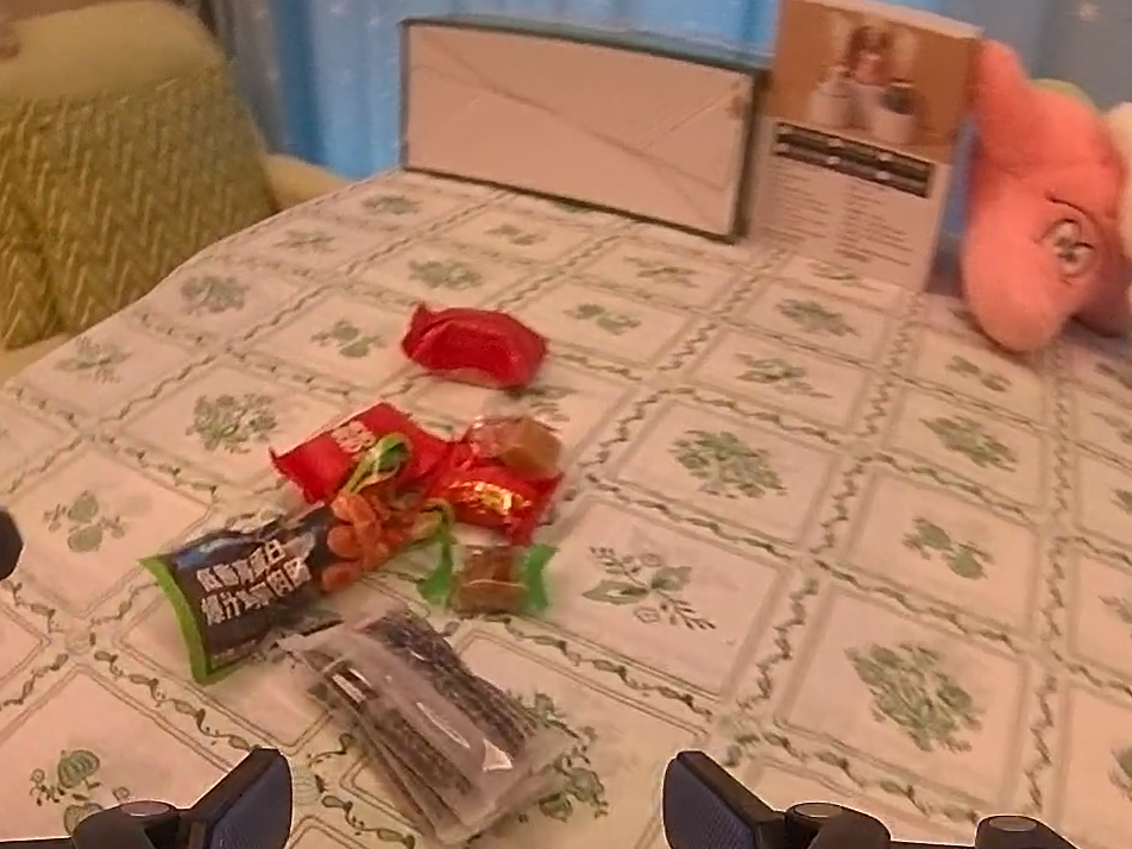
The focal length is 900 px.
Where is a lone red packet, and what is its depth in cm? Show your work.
Location: (476, 343)
Opposite edges: (405, 331), (545, 360)
Apparent span = sqrt((545 - 405)^2 + (360 - 331)^2) = 143 px
True span: about 6.7 cm
Distance from the camera = focal length * true span / apparent span = 900 * 6.7 / 143 = 42.2 cm
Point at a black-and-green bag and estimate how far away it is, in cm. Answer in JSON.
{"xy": [253, 584], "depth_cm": 28.4}
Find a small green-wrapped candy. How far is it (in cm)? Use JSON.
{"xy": [491, 578], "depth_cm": 29.8}
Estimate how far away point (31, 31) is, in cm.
109.2
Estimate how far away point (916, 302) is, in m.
0.523
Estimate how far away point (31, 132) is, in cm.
104.2
